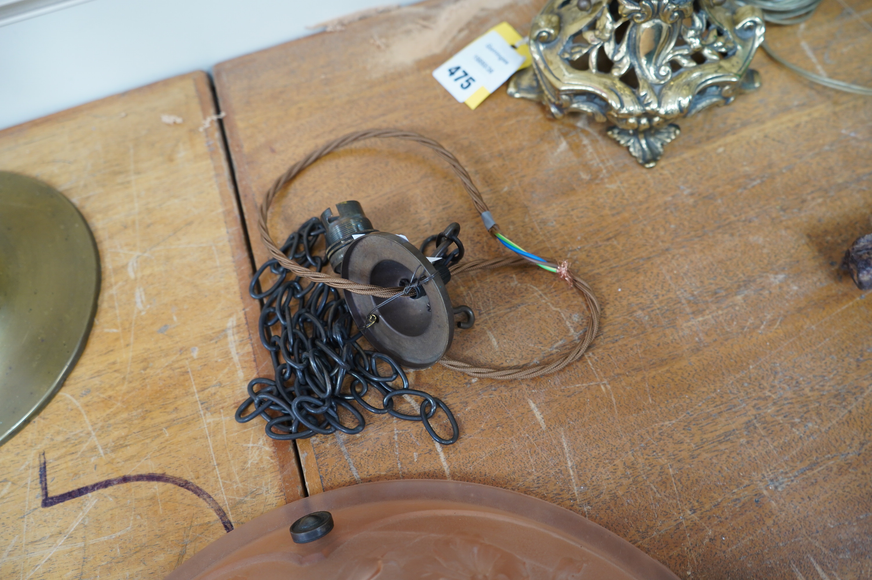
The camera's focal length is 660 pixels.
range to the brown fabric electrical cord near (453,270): 503 millimeters
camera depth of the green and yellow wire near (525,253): 510 millimeters
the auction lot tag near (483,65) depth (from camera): 632 millimeters
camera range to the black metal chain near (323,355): 495 millimeters
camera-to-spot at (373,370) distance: 488 millimeters
